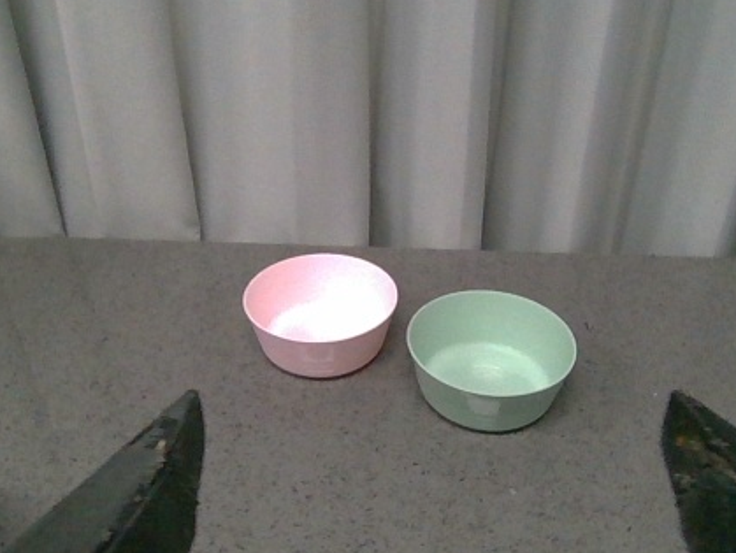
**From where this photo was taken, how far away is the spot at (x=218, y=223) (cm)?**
Approx. 72.0 centimetres

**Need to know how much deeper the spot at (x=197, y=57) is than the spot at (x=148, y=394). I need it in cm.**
Approx. 10.5 centimetres

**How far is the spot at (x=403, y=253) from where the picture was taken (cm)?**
Approx. 70.0 centimetres

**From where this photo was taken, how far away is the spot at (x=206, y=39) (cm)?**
Approx. 61.1 centimetres

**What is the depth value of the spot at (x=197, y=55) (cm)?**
Approx. 62.2 centimetres

